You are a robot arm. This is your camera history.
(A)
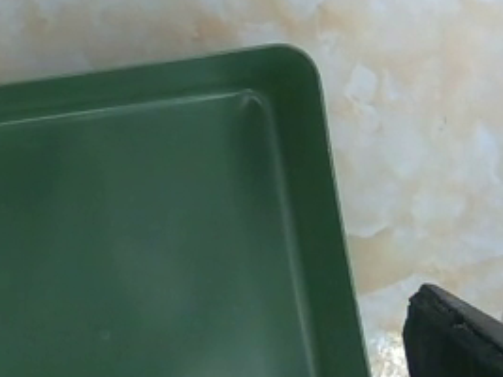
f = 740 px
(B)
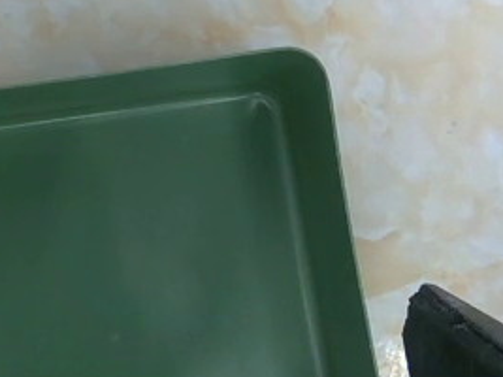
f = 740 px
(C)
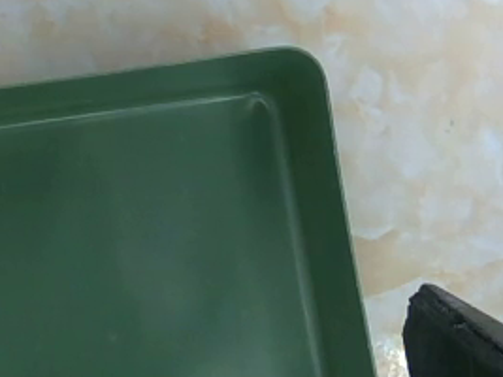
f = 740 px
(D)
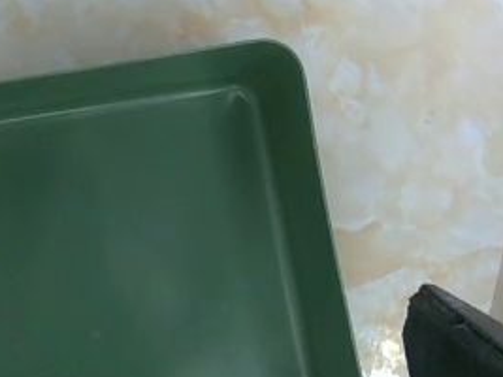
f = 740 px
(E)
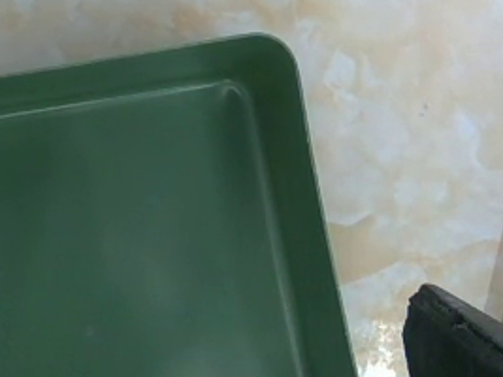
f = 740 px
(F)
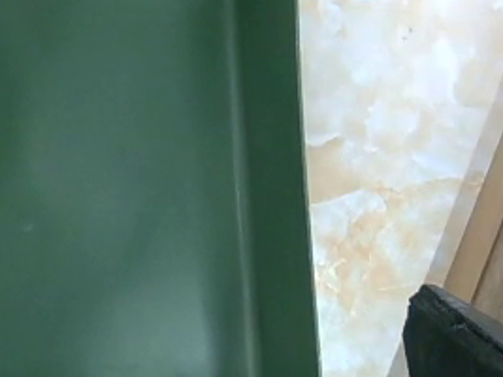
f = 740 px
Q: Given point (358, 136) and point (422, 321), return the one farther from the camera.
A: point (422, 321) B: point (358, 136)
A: B
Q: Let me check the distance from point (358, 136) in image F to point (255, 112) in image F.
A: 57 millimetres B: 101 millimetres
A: A
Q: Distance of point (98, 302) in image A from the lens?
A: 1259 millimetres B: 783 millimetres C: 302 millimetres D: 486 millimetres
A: C
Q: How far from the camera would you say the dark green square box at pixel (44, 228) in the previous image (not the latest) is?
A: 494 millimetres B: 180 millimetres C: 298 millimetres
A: C
